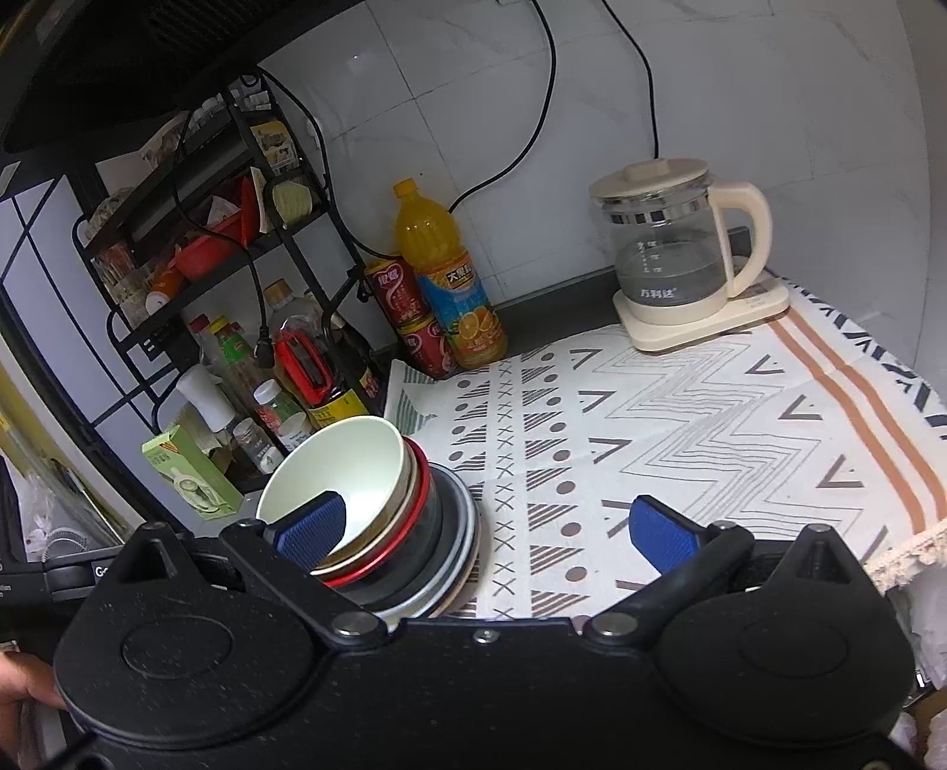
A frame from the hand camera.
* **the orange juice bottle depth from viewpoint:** 51.3 cm.
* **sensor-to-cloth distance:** 33.4 cm.
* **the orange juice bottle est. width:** 7.2 cm.
